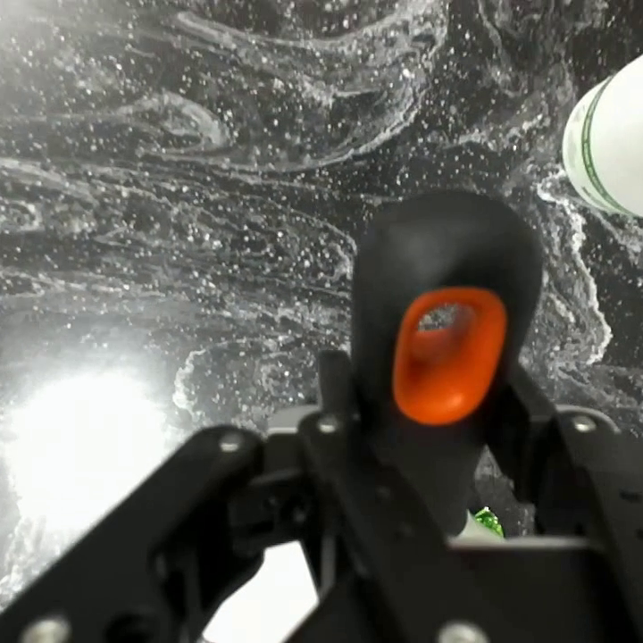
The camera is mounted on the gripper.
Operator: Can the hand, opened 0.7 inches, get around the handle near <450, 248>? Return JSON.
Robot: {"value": false}
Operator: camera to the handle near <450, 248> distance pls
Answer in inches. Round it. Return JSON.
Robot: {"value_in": 5}
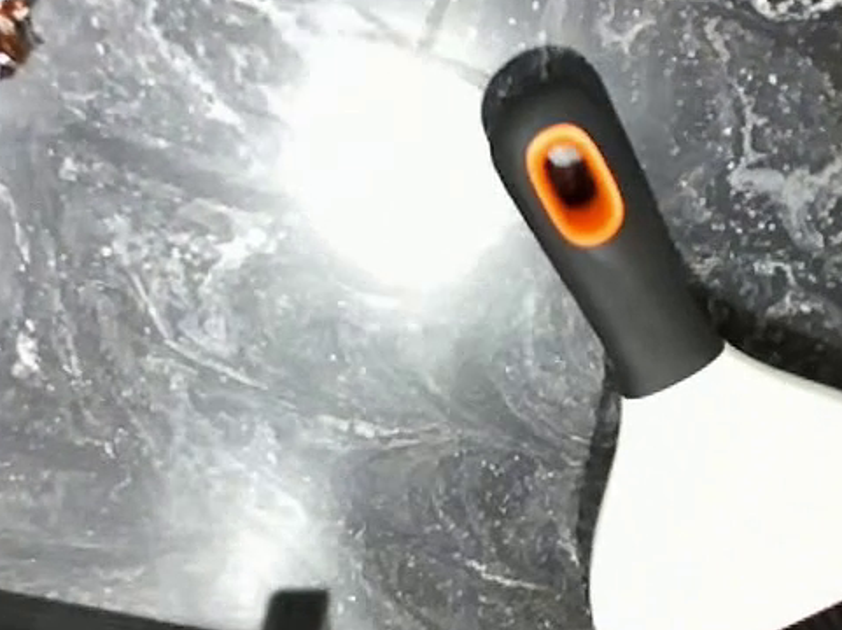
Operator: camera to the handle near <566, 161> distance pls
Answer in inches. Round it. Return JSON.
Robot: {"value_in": 15}
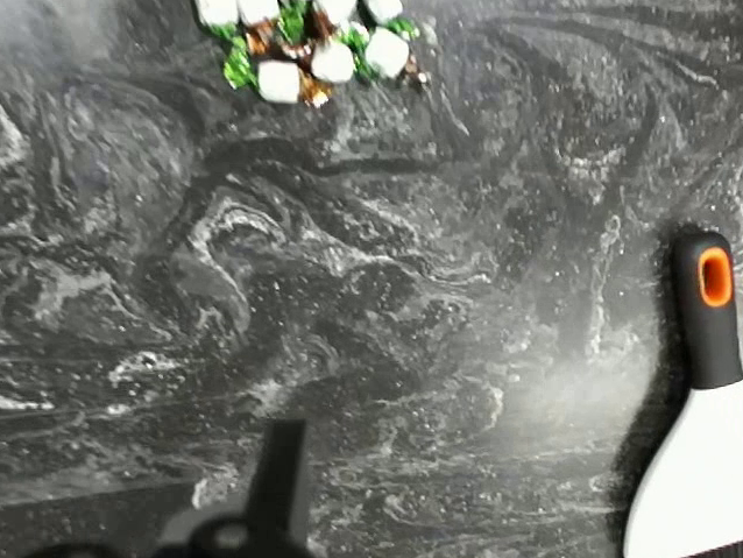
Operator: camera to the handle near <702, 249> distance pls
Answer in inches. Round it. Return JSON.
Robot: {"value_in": 21}
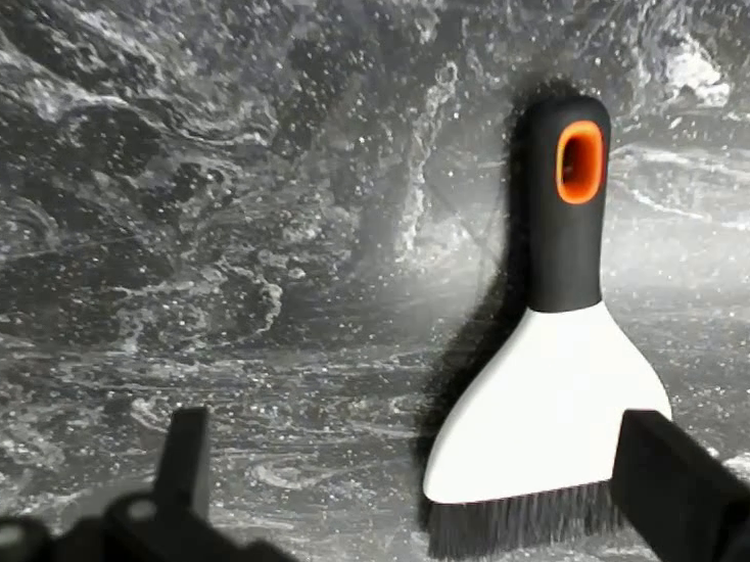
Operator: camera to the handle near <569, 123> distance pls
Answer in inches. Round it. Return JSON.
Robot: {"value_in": 13}
